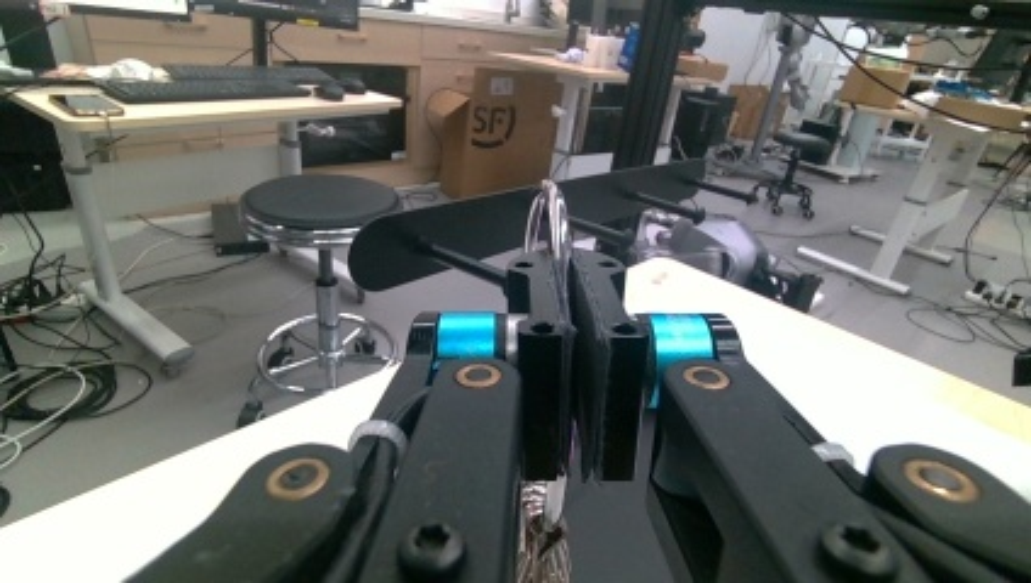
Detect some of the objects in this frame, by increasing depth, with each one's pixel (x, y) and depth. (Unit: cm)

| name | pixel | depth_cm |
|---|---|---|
| white desk | [864, 397] | 45.3 |
| smartphone | [79, 105] | 98.2 |
| black round stool | [322, 212] | 99.1 |
| black keyboard | [125, 91] | 108.5 |
| black keyboard | [183, 71] | 130.2 |
| black computer mouse | [327, 91] | 135.4 |
| white desk | [190, 178] | 149.3 |
| brown cardboard box | [981, 112] | 188.2 |
| white desk | [577, 81] | 206.0 |
| brown cardboard box | [869, 86] | 212.0 |
| white desk | [937, 195] | 225.3 |
| brown cardboard box | [699, 66] | 229.2 |
| brown cardboard box | [499, 137] | 247.5 |
| wooden cabinet | [436, 54] | 248.5 |
| black round stool | [801, 144] | 325.3 |
| brown cardboard box | [750, 103] | 384.2 |

